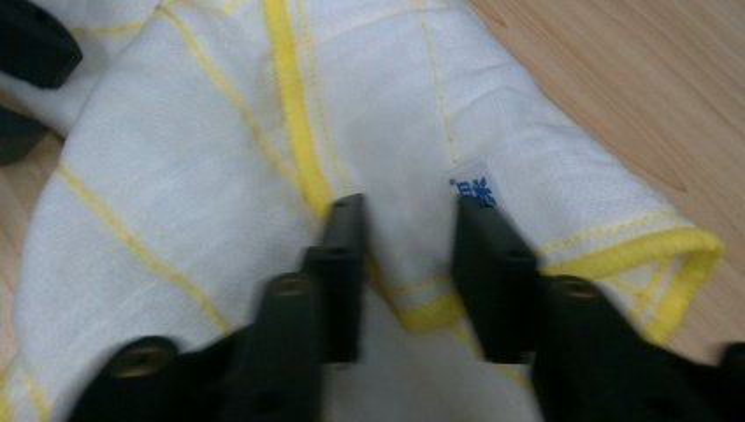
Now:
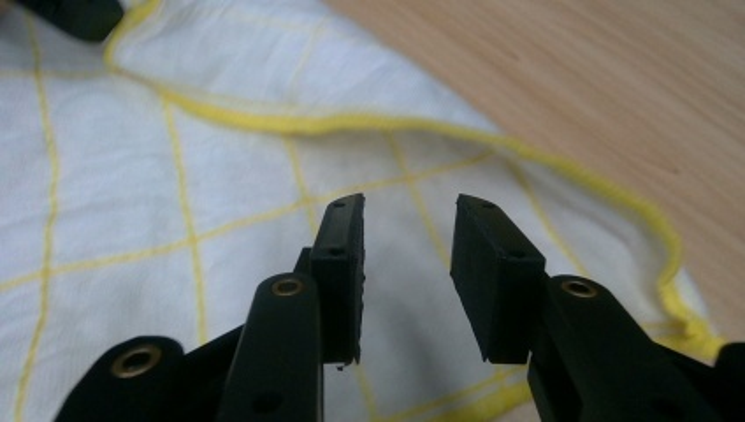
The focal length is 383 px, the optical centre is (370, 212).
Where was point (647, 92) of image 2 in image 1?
[657, 81]
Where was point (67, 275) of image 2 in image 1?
out of view
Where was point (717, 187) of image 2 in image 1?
[729, 210]
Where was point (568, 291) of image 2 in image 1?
on the gripper
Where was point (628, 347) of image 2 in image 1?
on the gripper
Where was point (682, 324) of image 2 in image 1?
hidden
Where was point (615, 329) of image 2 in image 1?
on the gripper
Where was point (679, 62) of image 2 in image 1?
[697, 44]
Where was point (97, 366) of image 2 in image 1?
on the gripper
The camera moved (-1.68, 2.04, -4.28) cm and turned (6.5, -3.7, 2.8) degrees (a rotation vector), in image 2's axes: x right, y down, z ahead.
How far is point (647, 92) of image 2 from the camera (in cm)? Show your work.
In image 1: (657, 81)
Lens distortion: small
Corrected for the turn = (657, 81) rotated by (-6.5, 3.7, -2.8) degrees = (681, 108)
Disparity in x = 681 - 647 = 34 px
Pixels from centre = 681 - 370 = 311 px
Depth = (focal length · move right - pixels from centre · move ahead) / disparity = (383 · (-1.68) - 311 · (-4.28)) / 34 = (-643.44 - (-1331.08)) / 34 = 687.64 / 34 = 20.2 cm
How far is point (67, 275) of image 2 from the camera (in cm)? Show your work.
In image 1: out of view, so can't triangulate
Depth ≈ 13.4 cm
